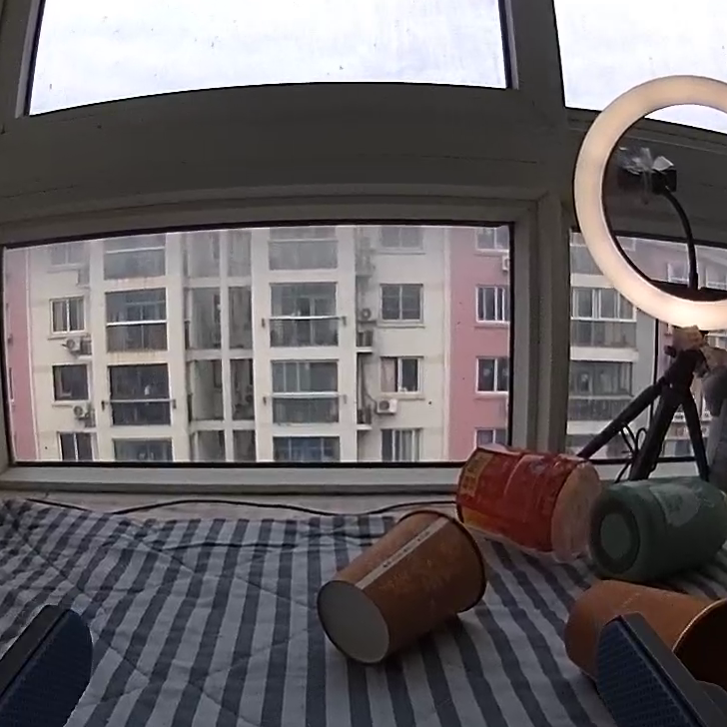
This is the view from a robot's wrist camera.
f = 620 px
In camera coordinates, the brown cup seen at (421,575) has a depth of 335 millimetres.
Based on the photo, the length of the brown cup seen at (421,575) is estimated at 103 millimetres.
The physical width of the brown cup seen at (421,575) comes out to 59 millimetres.
